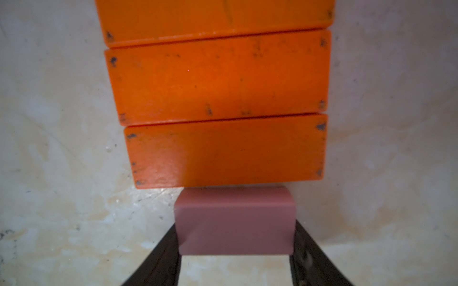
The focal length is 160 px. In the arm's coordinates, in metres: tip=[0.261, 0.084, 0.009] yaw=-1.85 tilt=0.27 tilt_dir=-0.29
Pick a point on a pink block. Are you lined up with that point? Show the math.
Pink block: pixel (228, 221)
Spot straight below the gripper: (230, 232)
Offset right in the image ≈ -0.002 m
Offset up in the image ≈ 0.016 m
Image right, in the arm's axes = (cos(yaw), sin(yaw)) = (cos(-1.85), sin(-1.85)) = (-0.276, -0.961)
Image up, in the arm's axes = (-sin(yaw), cos(yaw)) = (0.961, -0.276)
Move = offset right × image right + offset up × image up = -0.002 × (-0.276, -0.961) + 0.016 × (0.961, -0.276) = (0.016, -0.002) m
Target = tip + move = (0.261, 0.084) + (0.016, -0.002) = (0.277, 0.082) m
Length of the move = √(0.016² + (-0.002)²) = 0.016 m
Lined up (within 0.02 m)? 0.016 < 0.02, so yes
